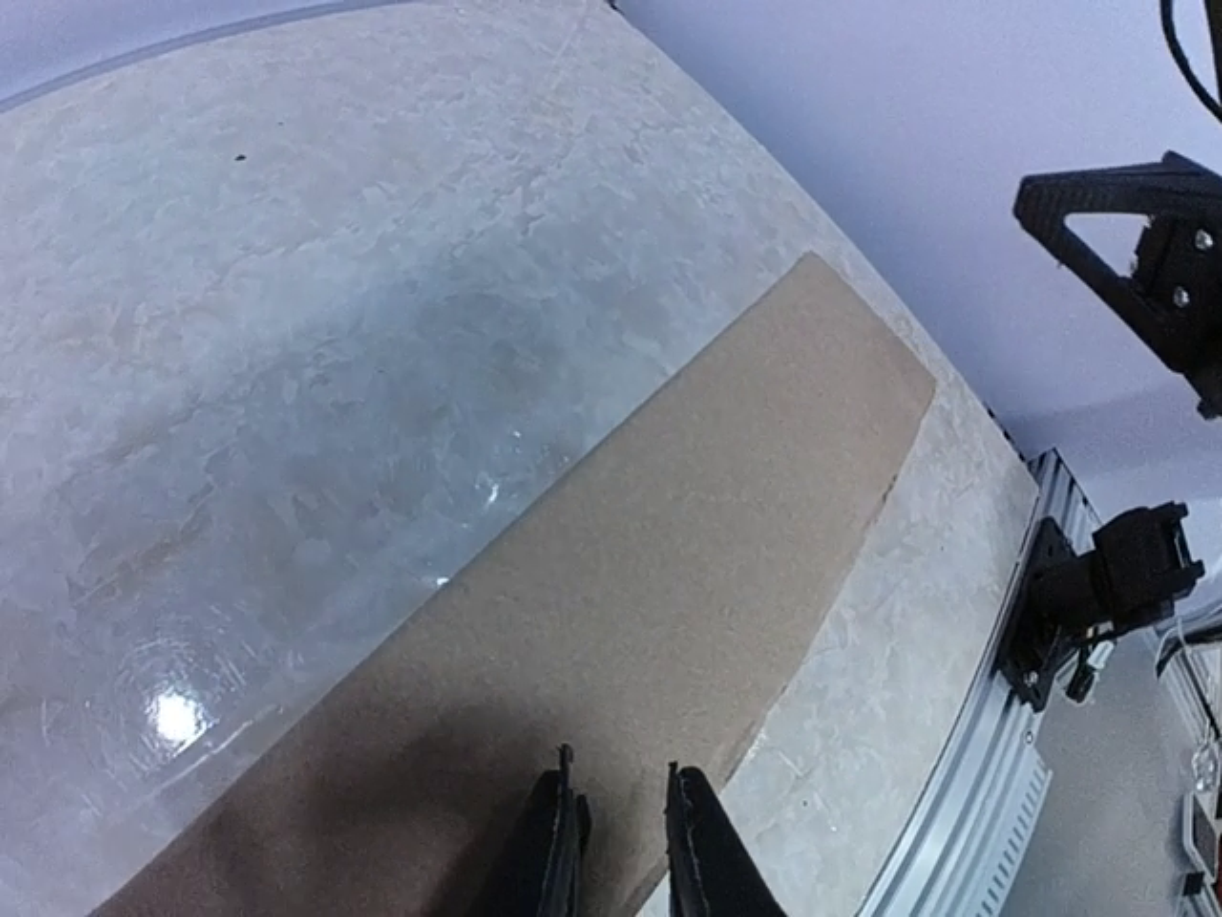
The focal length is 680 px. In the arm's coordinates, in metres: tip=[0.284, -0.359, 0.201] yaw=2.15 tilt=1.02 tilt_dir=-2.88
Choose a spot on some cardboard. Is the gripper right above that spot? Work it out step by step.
Cardboard: at (638, 619)
Spot straight below the gripper: (594, 794)
Gap right in the picture ≈ 0.010 m
Gap up in the picture ≈ 0.032 m
Picture right, in the arm's axes = (cos(yaw), sin(yaw)) = (cos(2.15), sin(2.15)) = (-0.547, 0.837)
Picture up, in the arm's axes = (-sin(yaw), cos(yaw)) = (-0.837, -0.547)
Move = gap right × picture right + gap up × picture up = 0.010 × (-0.547, 0.837) + 0.032 × (-0.837, -0.547) = (-0.032, -0.009) m
Target = tip + move = (0.284, -0.359) + (-0.032, -0.009) = (0.252, -0.368) m
Length of the move = √((-0.032)² + (-0.009)²) = 0.033 m
Lined up (within 0.02 m)? 0.033 ≥ 0.02, so no
